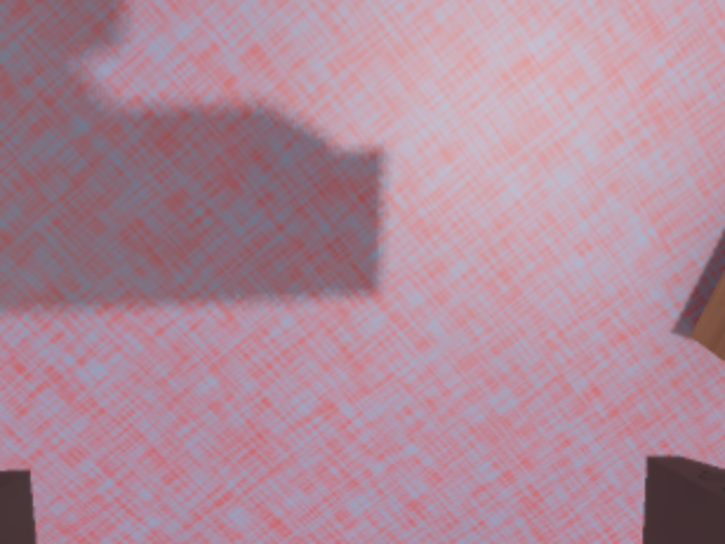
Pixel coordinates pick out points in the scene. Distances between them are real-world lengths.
Q1. Judging from the image, how far is pixel (406, 248) from pixel (22, 321)? Roughly is fine.
A1. 112mm

Q2. Give me the range from the camera to pixel (561, 290). Roughly is fine.
A2. 221mm

Q3. In this photo, does pixel (22, 321) lie less than 100mm from the point the shot was taken from?
A3. nope

Q4. Tell me the distance from the viewpoint to pixel (135, 253). Roughly is fine.
A4. 205mm

Q5. How much distance separates the camera from pixel (636, 229)? Roughly is fine.
A5. 217mm

Q6. Camera-to-pixel (544, 363) range? Roughly is fine.
A6. 227mm

Q7. What's the distance from my viewpoint to pixel (655, 316)? Roughly is fine.
A7. 226mm

